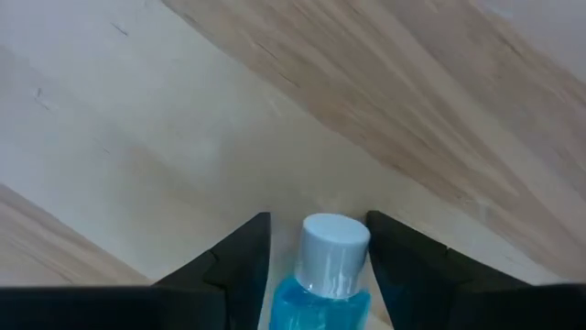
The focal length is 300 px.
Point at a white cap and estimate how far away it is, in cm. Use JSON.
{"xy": [334, 235], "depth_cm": 9.6}
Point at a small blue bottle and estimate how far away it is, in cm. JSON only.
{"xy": [320, 301], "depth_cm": 9.9}
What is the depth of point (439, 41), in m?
0.095
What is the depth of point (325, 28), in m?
0.094
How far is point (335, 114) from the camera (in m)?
0.100
